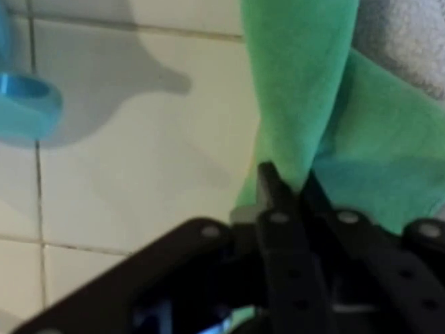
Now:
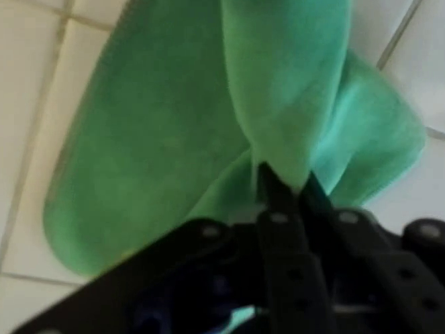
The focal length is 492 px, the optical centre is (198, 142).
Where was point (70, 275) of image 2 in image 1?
out of view
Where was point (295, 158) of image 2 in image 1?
moved
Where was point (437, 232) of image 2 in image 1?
on the gripper
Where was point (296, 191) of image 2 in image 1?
on the gripper
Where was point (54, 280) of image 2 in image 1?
out of view
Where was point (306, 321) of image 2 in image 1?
on the gripper
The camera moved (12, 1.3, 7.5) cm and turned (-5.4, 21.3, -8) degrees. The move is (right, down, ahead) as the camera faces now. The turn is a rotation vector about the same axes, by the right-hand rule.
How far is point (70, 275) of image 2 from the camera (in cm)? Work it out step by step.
In image 1: out of view, so can't triangulate
Depth by eye ≈ 20.7 cm
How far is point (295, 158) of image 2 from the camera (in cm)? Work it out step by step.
In image 1: it moved, so can't triangulate
Depth by eye ≈ 14.6 cm
